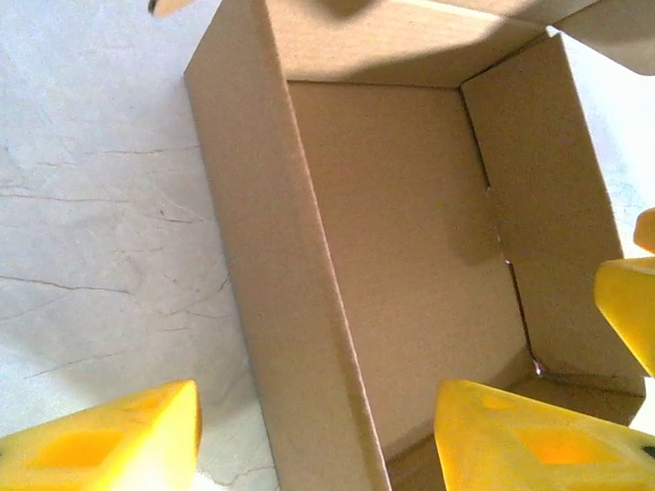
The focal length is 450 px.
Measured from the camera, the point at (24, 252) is 0.112 metres away.
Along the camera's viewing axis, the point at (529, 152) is 0.208 metres out.
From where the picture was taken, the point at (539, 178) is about 0.207 metres away.
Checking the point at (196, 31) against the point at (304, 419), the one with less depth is the point at (304, 419).
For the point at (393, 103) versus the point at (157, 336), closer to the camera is the point at (157, 336).
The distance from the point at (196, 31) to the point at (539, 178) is 0.160 metres.
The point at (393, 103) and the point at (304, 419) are 0.140 metres apart.
